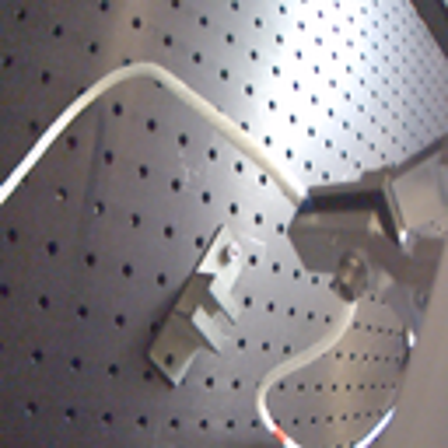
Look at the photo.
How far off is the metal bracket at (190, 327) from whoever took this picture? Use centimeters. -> approx. 23.3 centimetres
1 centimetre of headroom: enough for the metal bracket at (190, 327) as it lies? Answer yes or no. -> no
